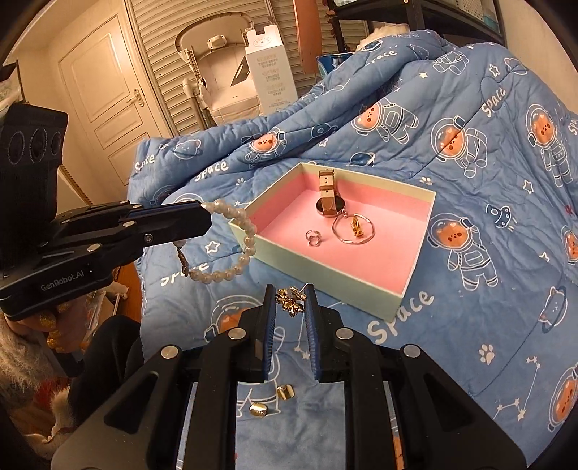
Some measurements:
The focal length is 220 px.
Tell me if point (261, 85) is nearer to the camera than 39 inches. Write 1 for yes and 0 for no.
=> 1
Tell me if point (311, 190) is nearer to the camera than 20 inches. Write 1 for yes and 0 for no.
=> 1
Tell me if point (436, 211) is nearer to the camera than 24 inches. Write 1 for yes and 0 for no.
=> 1
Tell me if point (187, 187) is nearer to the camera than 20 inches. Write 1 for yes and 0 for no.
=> 1
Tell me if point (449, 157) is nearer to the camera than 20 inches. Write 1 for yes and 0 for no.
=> 1
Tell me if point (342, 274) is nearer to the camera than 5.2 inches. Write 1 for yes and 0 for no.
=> 0
